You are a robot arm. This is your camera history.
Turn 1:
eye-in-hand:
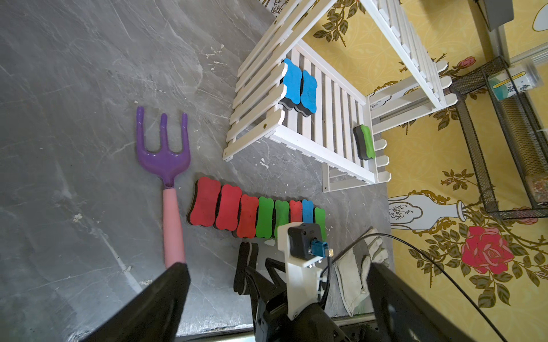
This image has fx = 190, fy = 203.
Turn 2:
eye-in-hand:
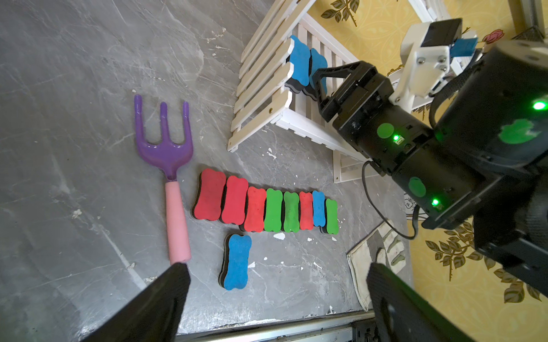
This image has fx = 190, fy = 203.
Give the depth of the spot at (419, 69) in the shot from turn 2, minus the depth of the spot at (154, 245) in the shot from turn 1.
-6.6 centimetres.
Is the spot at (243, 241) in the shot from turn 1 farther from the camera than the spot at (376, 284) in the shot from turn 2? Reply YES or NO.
YES.
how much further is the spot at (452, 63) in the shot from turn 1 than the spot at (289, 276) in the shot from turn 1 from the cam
45.4 centimetres.
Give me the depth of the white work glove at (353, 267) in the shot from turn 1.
51.2 centimetres.
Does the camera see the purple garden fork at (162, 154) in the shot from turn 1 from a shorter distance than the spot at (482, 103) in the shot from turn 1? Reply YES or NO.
YES.
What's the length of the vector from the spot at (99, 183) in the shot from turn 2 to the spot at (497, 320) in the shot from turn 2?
93.8 centimetres.
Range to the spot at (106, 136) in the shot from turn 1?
26.1 centimetres.
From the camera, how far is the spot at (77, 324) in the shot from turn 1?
20.8 centimetres.
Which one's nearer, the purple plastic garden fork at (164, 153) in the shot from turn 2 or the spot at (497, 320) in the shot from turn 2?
The purple plastic garden fork at (164, 153) in the shot from turn 2.
